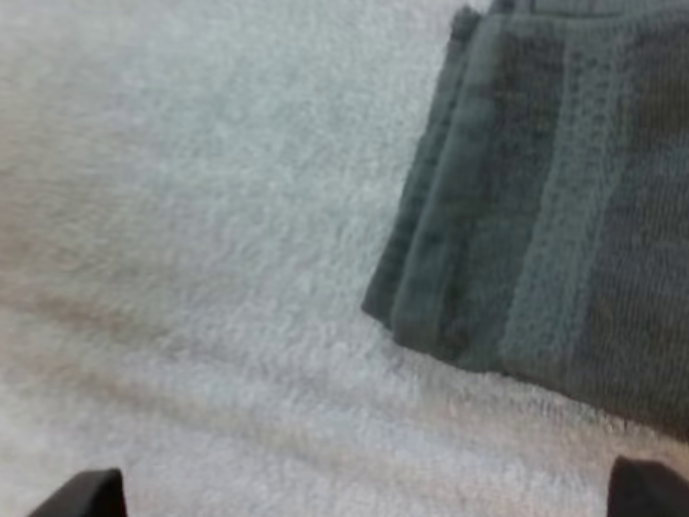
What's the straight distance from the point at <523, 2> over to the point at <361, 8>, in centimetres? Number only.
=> 8.4
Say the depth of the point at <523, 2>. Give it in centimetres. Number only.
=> 36.6
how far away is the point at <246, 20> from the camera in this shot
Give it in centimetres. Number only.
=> 45.0
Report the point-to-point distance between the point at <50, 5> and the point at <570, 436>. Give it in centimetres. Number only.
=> 36.8
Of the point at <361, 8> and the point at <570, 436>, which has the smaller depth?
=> point at <570, 436>
